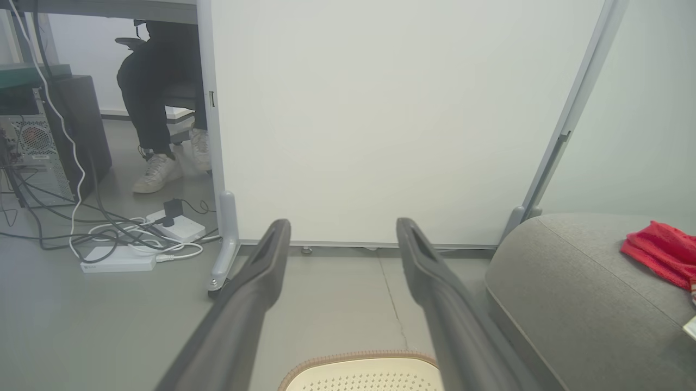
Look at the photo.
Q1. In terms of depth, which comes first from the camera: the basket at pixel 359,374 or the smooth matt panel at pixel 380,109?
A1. The basket.

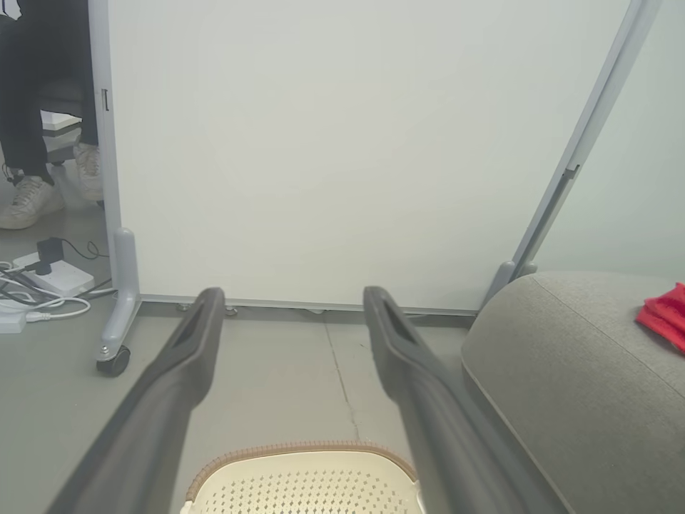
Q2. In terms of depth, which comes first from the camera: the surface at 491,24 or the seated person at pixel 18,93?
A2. The surface at 491,24.

